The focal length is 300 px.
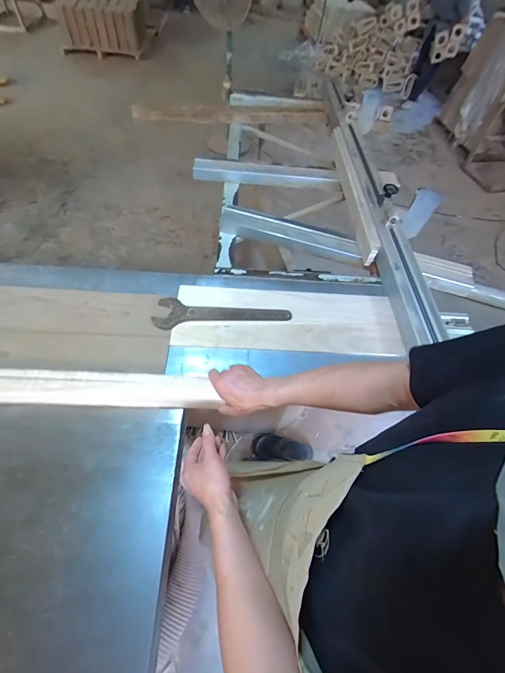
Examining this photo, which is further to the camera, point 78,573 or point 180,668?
point 180,668

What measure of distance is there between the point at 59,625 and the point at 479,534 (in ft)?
1.971

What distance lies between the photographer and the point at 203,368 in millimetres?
714

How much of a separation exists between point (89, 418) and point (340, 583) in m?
0.558

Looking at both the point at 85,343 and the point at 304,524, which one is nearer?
the point at 304,524

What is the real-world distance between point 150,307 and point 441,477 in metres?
0.716

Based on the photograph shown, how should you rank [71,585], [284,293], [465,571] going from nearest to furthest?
1. [465,571]
2. [71,585]
3. [284,293]

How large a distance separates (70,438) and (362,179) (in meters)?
1.242

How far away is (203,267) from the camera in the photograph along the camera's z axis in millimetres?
2294

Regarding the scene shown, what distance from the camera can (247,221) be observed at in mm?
1052

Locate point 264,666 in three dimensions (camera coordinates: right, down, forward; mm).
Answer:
(13, 364, 331)

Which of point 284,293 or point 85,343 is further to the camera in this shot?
point 284,293

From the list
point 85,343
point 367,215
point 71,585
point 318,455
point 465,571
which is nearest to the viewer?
point 465,571

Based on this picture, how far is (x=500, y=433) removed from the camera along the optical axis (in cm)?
20.9

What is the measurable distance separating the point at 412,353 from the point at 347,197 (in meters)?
1.043

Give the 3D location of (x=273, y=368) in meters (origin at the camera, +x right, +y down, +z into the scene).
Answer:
(0.050, 0.079, 0.733)

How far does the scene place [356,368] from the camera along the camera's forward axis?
499 millimetres

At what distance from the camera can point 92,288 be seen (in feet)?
2.680

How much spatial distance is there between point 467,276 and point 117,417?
45.04 inches

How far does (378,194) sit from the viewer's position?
1084mm

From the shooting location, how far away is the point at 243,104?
175.2 centimetres

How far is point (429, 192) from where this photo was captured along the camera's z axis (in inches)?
38.09

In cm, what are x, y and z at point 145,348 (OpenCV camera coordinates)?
(-25.9, 3.0, 72.5)
